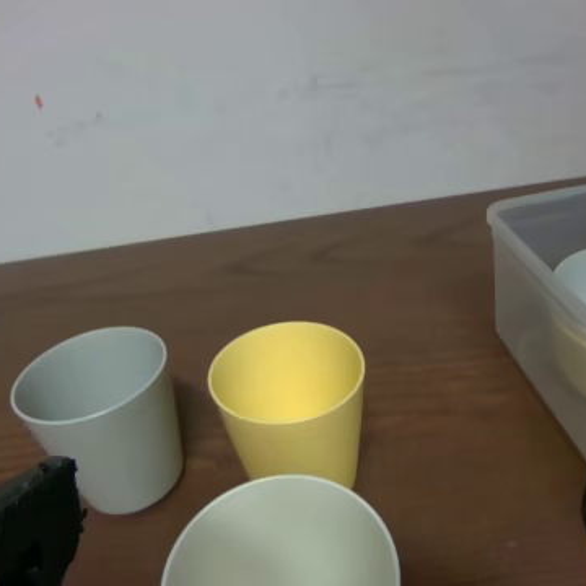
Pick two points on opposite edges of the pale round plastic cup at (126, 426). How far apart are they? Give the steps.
Actual span: about 10.1 cm
Edges: (62, 342), (172, 486)
Span in pixels = sqrt((172 - 62)^2 + (486 - 342)^2) = 181 px
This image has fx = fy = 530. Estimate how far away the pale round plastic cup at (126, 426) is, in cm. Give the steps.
Distance = focal length * actual span / span in pixels = 530 * 10.1 / 181 = 29.6 cm
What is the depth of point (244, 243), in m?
0.564
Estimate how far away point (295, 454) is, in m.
0.245
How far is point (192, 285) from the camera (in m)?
0.501
